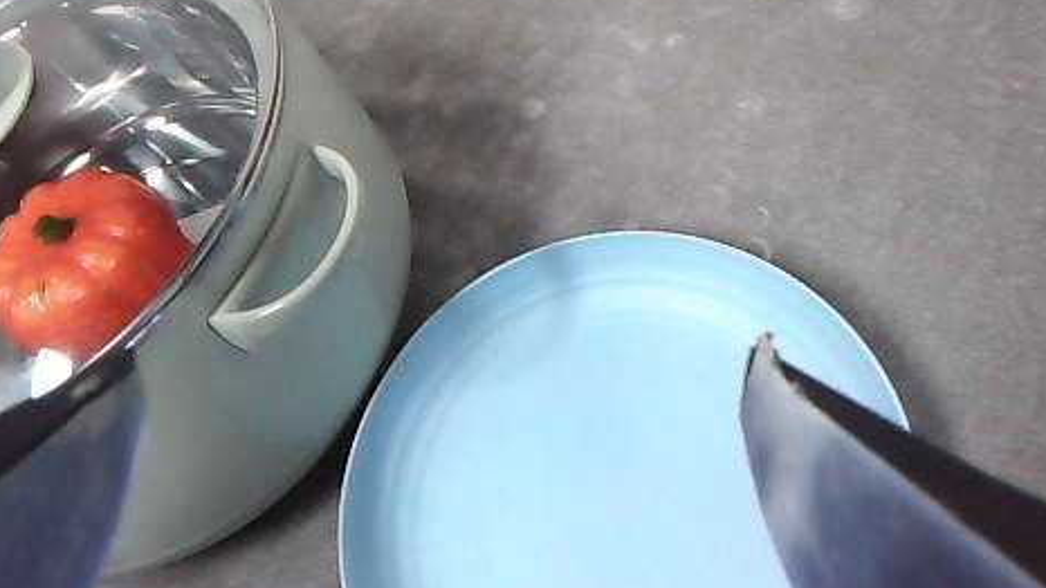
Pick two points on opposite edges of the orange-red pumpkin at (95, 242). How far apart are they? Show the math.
Real span ≈ 7.9 cm
Endpoints: (0, 329), (153, 190)
Span in pixels = √((153 - 0)² + (329 - 190)²) = 207 px
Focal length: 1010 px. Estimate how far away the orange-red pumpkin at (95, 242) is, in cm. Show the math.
Distance = focal length × real span / span in pixels = 1010 × 7.9 / 207 = 38.5 cm
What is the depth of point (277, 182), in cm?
33.9
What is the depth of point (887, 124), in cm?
40.8
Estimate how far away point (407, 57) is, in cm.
53.7
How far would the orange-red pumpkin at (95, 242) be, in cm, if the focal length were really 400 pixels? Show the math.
Distance = focal length × real span / span in pixels = 400 × 7.9 / 207 = 15.3 cm
